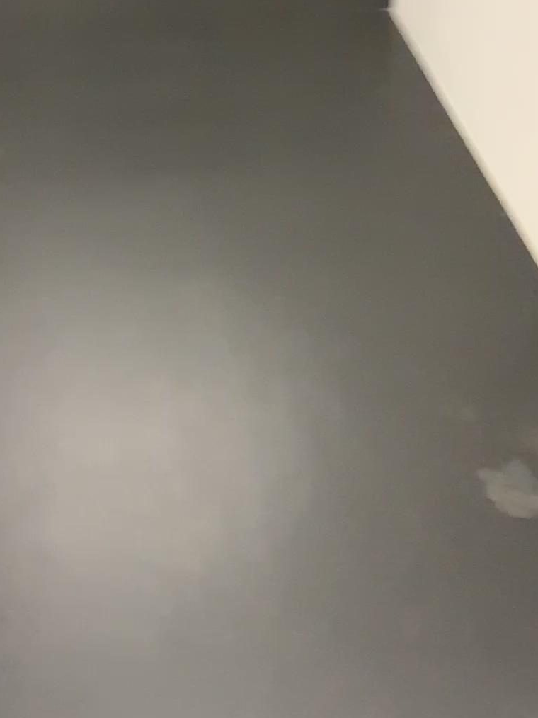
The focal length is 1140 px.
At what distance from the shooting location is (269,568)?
1.72 metres

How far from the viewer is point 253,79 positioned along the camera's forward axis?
9.44ft

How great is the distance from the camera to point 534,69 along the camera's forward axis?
2.26m

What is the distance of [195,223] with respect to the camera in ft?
7.85

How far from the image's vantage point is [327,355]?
81.2 inches

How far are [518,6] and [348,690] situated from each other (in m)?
1.45

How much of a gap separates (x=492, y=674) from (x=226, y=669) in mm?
355

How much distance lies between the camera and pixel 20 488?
72.5 inches

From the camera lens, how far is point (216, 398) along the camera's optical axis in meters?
1.99

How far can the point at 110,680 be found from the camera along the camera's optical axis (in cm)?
158

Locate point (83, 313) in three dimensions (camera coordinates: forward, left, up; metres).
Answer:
(2.17, 0.35, 0.09)

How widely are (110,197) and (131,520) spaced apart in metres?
0.93

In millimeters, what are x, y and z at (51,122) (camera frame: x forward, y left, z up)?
(2734, 533, 577)

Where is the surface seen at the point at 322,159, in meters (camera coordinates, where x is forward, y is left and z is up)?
(2.58, -0.12, 0.46)

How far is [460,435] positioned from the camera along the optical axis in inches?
75.2
